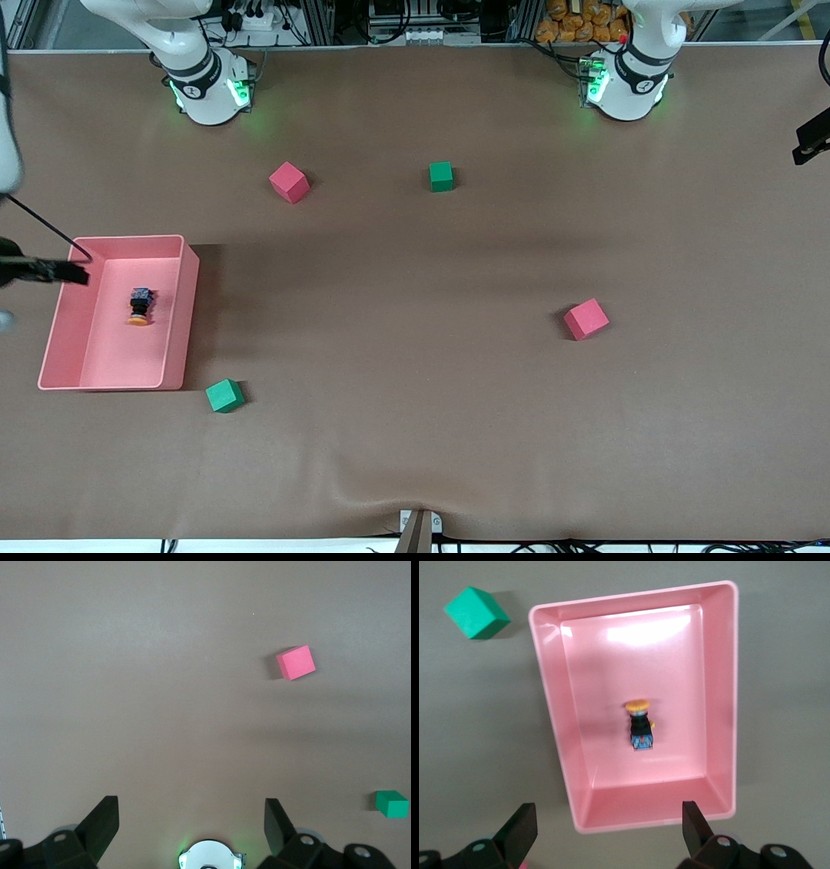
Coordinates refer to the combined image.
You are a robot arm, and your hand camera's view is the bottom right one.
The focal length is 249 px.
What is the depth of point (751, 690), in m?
0.410
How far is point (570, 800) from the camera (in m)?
0.365
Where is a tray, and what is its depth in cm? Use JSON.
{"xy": [720, 689], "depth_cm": 34.1}
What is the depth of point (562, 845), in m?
0.504
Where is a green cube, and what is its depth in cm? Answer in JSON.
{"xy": [478, 613], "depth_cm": 32.6}
